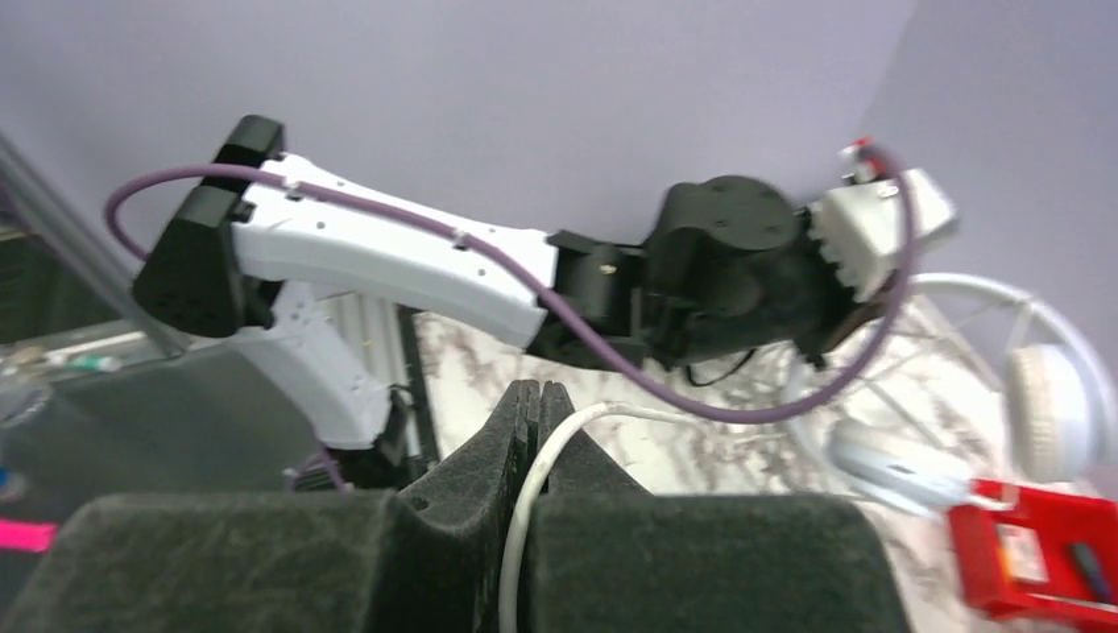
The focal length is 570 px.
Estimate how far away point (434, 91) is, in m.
0.631
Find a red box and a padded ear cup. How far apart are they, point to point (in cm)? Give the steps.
Red box: at (1065, 517), depth ≈ 60.0 cm
Padded ear cup: at (1050, 421), depth ≈ 35.0 cm
Gap in the image plane ≈ 27.4 cm
Depth gap = 60.0 - 35.0 = 25.0 cm
Straight-line distance = √(gap in the image plane² + depth gap²) = √(27.4² + 25.0²) = 37.1 cm
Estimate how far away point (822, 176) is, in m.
0.947
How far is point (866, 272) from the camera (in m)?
0.324
